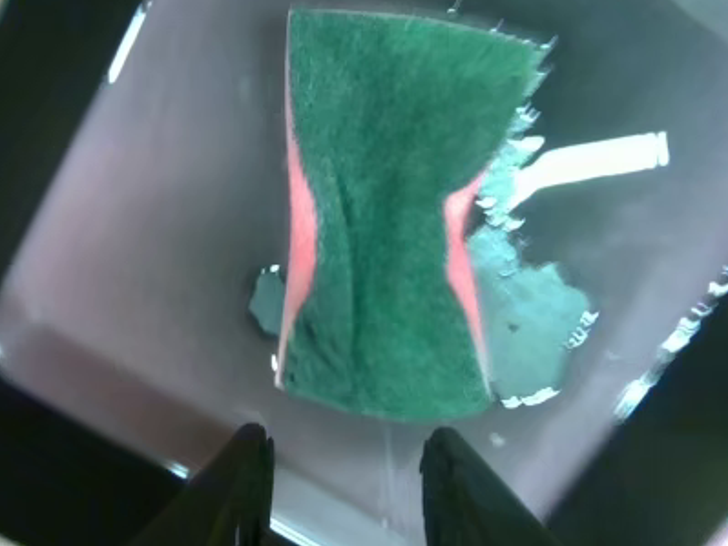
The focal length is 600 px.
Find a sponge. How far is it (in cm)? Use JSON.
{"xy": [409, 86], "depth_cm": 12.5}
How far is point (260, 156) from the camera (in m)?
0.16
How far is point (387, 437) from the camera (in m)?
0.17
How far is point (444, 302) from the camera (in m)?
0.14
